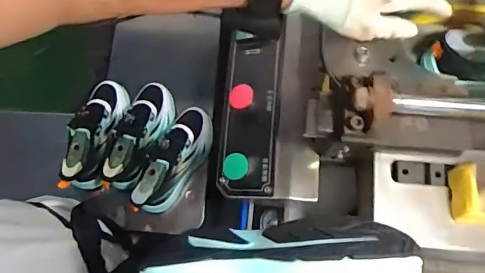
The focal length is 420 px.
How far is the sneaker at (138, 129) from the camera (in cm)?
82.0
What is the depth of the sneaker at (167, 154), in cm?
80.8
